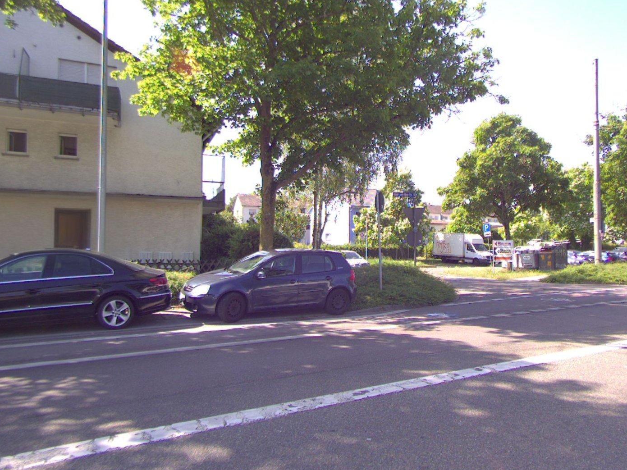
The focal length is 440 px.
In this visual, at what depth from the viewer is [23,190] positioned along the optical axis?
15778 mm

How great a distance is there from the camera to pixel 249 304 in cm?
956

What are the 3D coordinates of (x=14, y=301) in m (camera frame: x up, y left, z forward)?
(-1.08, 5.06, 7.71)

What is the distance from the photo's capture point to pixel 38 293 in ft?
26.1

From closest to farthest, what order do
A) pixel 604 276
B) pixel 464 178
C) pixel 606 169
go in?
pixel 604 276 → pixel 606 169 → pixel 464 178

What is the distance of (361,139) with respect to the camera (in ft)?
36.9

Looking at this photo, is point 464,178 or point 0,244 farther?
point 464,178

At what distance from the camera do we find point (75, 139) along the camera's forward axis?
17.0 m

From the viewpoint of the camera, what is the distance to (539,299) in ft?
39.5

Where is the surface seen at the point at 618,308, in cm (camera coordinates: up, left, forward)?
(-161, -699, 992)

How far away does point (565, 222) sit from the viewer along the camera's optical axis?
5890cm

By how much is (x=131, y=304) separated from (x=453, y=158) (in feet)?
79.7

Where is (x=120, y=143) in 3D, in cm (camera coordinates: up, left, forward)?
(340, 750, 1757)

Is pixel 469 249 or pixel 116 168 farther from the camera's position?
pixel 469 249

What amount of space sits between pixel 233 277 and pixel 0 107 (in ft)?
39.7

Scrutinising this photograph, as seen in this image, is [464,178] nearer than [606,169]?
No

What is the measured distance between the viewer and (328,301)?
1048cm

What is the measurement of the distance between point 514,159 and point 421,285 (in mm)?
15761

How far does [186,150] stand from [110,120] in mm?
2956

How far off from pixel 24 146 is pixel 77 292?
11149 millimetres

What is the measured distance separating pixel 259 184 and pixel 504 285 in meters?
10.2

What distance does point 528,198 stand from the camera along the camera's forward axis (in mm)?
29962

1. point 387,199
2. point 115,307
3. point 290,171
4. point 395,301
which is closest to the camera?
point 115,307
